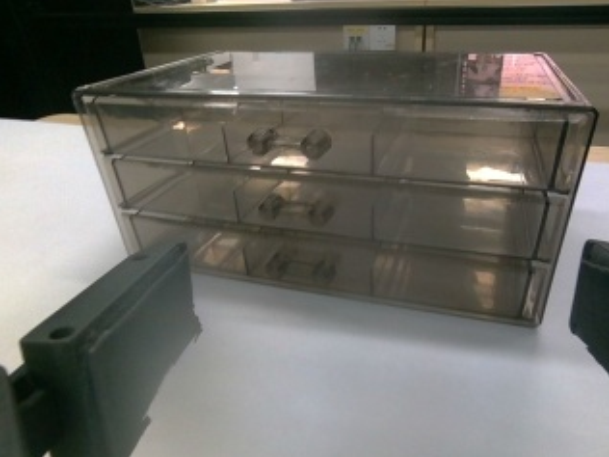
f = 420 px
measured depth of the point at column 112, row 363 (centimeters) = 7
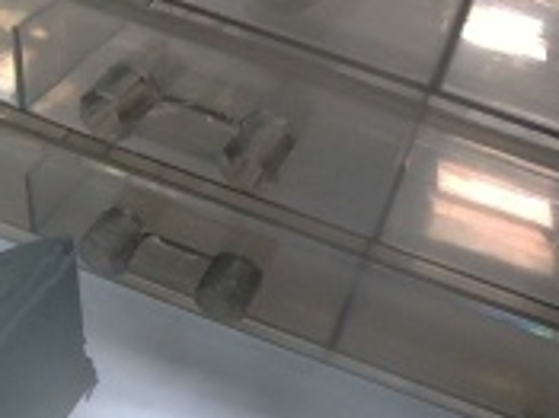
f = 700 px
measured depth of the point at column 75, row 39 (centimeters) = 12
